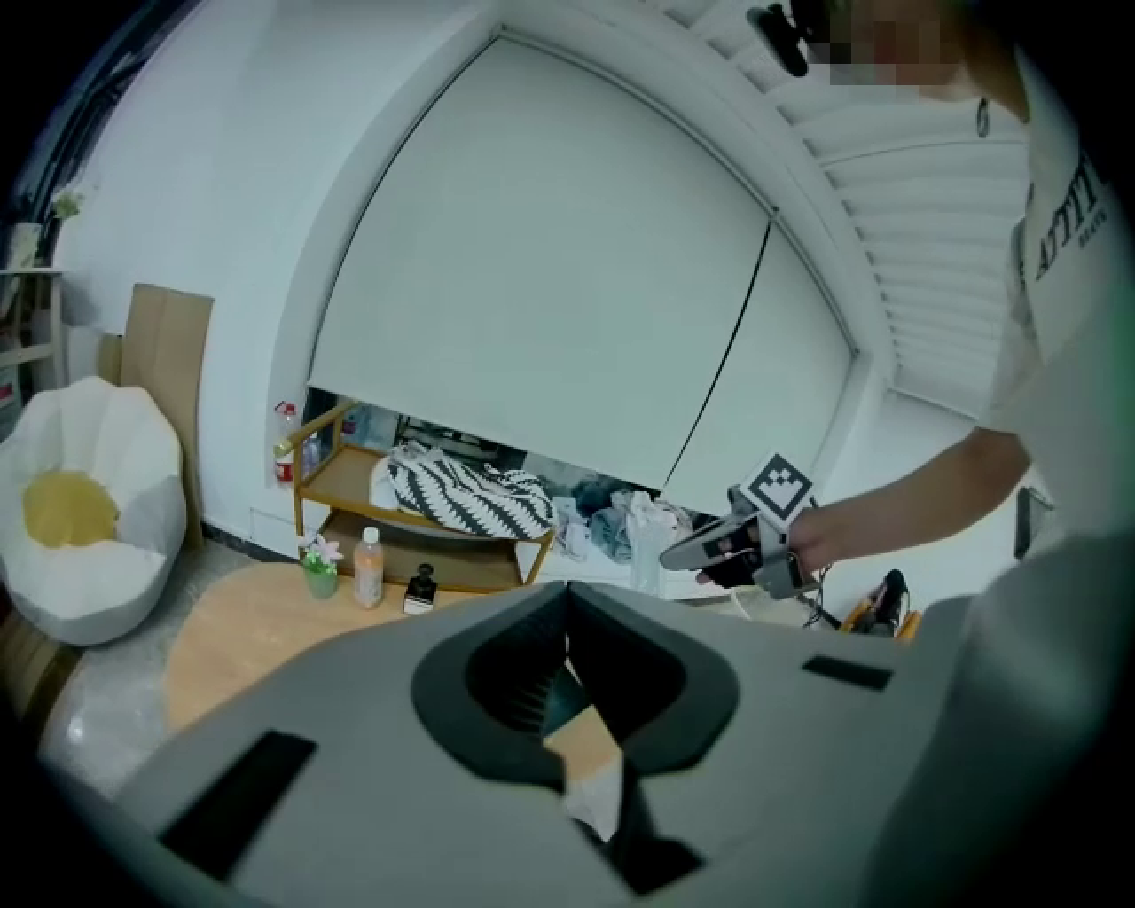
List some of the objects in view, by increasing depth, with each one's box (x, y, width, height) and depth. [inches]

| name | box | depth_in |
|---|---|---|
| black and white blanket | [387, 443, 168, 96] | 25.2 |
| wooden shelf cart | [277, 401, 278, 191] | 32.5 |
| white plastic bag | [552, 497, 39, 65] | 48.9 |

